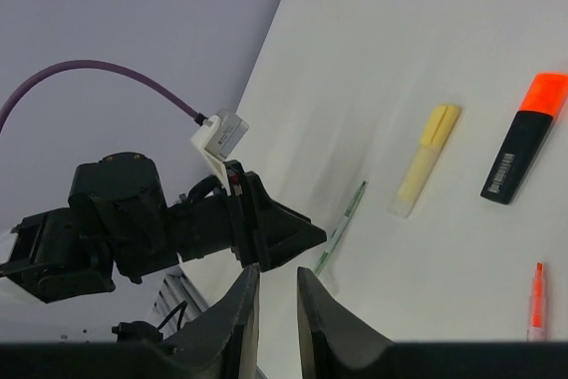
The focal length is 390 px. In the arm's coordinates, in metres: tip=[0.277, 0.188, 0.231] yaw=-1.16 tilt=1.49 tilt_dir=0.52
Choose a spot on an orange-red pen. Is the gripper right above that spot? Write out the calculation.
Orange-red pen: pixel (534, 325)
Going straight down, the gripper lands at: (534, 356)
Error right in the picture ≈ 0.009 m
Error up in the picture ≈ 0.018 m
Picture right, in the arm's axes = (cos(yaw), sin(yaw)) = (cos(-1.16), sin(-1.16)) = (0.399, -0.917)
Picture up, in the arm's axes = (-sin(yaw), cos(yaw)) = (0.917, 0.399)
Move = error right × picture right + error up × picture up = 0.009 × (0.399, -0.917) + 0.018 × (0.917, 0.399) = (0.020, -0.001) m
Target = tip + move = (0.277, 0.188) + (0.020, -0.001) = (0.297, 0.187) m
Length of the move = √(0.020² + (-0.001)²) = 0.02002 m
Lined up (within 0.02 m)? 0.02002 ≥ 0.02, so no
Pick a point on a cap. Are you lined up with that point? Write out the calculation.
Cap: pixel (545, 96)
Going straight down, the gripper lands at: (534, 356)
Error right in the picture ≈ 0.078 m
Error up in the picture ≈ 0.176 m
Picture right, in the arm's axes = (cos(yaw), sin(yaw)) = (cos(-1.16), sin(-1.16)) = (0.399, -0.917)
Picture up, in the arm's axes = (-sin(yaw), cos(yaw)) = (0.917, 0.399)
Move = error right × picture right + error up × picture up = 0.078 × (0.399, -0.917) + 0.176 × (0.917, 0.399) = (0.193, -0.001) m
Target = tip + move = (0.277, 0.188) + (0.193, -0.001) = (0.470, 0.187) m
Length of the move = √(0.193² + (-0.001)²) = 0.193 m
Lined up (within 0.02 m)? 0.193 ≥ 0.02, so no
